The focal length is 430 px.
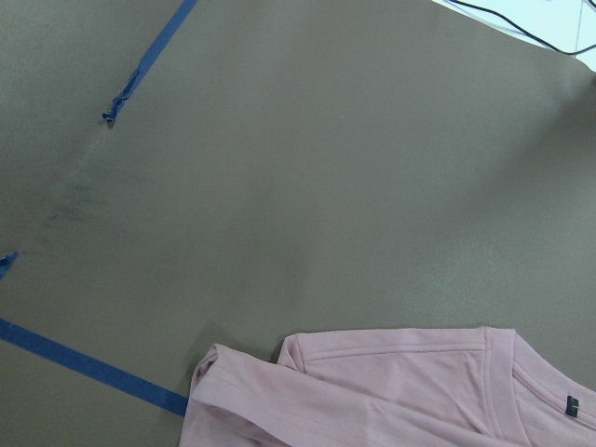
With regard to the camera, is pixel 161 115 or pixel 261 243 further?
pixel 161 115

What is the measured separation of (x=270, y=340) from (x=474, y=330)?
141mm

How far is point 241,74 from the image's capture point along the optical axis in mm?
342

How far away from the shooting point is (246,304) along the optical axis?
27.9 cm

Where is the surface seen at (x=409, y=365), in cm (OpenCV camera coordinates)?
(7.2, 9.1, 28.1)

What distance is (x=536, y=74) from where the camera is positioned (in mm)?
400

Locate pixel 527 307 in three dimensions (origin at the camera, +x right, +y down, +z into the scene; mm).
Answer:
(165, 59, 312)

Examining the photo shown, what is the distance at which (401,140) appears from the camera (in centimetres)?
34.7

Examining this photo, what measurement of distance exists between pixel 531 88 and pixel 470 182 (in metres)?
0.128

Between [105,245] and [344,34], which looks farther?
[344,34]

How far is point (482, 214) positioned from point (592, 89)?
0.637 ft

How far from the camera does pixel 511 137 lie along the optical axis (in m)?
0.367

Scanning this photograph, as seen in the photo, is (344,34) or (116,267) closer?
(116,267)

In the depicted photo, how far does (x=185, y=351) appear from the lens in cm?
26.2

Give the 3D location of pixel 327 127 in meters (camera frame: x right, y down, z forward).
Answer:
(0.023, -0.077, 0.339)

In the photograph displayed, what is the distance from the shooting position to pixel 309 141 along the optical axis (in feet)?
1.087

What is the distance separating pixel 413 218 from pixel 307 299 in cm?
10.3

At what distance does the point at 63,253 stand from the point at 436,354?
0.813 ft

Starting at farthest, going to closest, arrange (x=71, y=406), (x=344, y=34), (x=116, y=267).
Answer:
(x=344, y=34), (x=116, y=267), (x=71, y=406)

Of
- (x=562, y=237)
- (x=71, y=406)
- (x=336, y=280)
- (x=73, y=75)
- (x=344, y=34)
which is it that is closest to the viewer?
(x=71, y=406)

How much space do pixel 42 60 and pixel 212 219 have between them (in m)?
0.176

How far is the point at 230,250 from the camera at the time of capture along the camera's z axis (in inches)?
11.40

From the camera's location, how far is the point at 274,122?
332 millimetres
